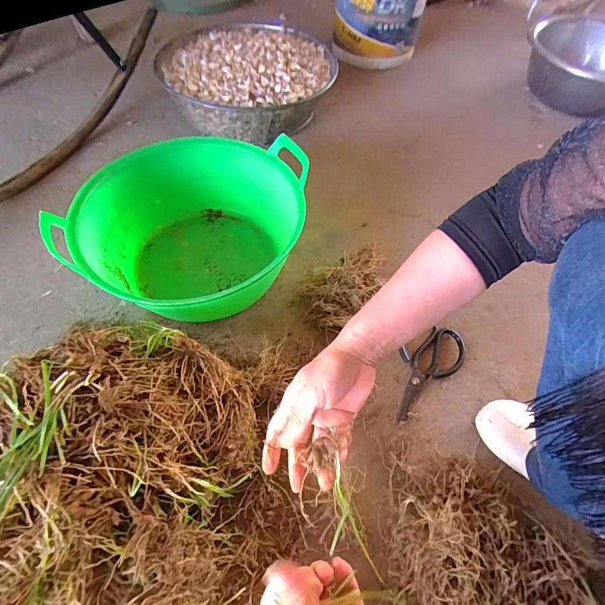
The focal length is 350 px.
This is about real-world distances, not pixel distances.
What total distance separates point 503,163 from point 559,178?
0.856m

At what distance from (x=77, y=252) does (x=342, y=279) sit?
0.408 m

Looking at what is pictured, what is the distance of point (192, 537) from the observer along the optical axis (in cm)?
40.4

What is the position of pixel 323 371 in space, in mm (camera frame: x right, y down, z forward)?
(20, 64, 325)

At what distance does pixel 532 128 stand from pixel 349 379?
3.450ft

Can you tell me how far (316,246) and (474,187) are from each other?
0.486 m

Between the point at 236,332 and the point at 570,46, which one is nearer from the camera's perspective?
the point at 236,332

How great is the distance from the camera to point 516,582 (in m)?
0.378

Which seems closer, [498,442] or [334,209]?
[498,442]

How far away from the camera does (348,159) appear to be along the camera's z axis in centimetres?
89.3

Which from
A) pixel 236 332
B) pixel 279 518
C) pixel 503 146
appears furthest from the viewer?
pixel 503 146

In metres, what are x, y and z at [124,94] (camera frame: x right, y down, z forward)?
(-0.477, -0.556, 0.941)

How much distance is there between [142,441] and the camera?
0.362m

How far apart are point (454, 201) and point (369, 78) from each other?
557 mm

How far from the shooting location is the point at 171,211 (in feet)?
2.379

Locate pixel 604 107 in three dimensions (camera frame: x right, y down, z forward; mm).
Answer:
(850, -550, 990)

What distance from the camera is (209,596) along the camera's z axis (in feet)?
1.275

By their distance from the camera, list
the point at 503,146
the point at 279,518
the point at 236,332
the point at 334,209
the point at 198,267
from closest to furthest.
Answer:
the point at 279,518
the point at 236,332
the point at 198,267
the point at 334,209
the point at 503,146

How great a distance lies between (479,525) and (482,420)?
0.130 metres

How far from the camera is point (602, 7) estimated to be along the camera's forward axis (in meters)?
1.411

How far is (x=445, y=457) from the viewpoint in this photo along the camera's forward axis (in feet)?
1.594

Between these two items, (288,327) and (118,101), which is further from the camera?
(118,101)

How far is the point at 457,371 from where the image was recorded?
55.8 centimetres
